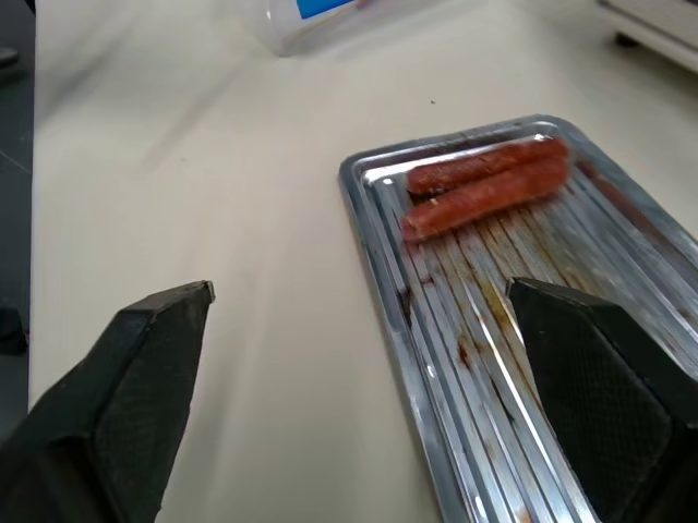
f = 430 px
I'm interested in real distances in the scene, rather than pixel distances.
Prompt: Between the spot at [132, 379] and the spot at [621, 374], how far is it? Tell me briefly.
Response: They're about 7cm apart.

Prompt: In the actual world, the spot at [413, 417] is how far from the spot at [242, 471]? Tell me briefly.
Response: 7cm

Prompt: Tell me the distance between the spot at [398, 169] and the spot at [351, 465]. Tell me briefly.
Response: Best guess: 15cm.

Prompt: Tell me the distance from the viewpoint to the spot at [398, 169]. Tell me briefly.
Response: 24cm, roughly.

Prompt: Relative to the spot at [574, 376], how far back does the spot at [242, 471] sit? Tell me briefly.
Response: 8cm, approximately.

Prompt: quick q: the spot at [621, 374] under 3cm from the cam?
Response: no

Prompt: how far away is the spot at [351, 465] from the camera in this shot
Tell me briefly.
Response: Roughly 15cm from the viewpoint.

